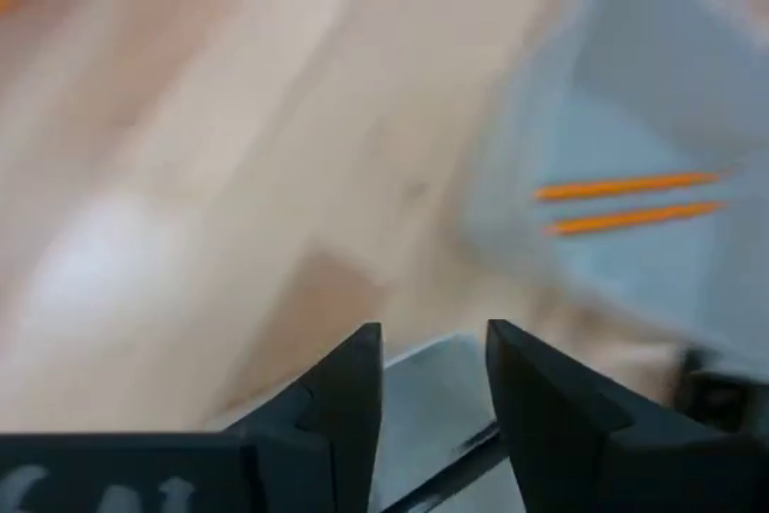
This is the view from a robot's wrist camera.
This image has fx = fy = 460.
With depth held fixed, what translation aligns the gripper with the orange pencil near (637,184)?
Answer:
Slide 0.144 meters right and 0.003 meters up.
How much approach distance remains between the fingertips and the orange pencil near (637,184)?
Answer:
0.192 meters from the fingertips.
